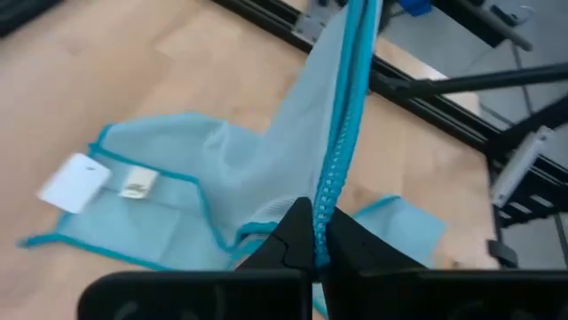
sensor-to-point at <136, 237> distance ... 11 in
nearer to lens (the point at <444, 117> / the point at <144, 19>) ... the point at <144, 19>
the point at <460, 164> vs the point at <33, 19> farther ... the point at <460, 164>
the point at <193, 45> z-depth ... 16 in
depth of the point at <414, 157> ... 19 in
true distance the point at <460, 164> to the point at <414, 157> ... 4 in
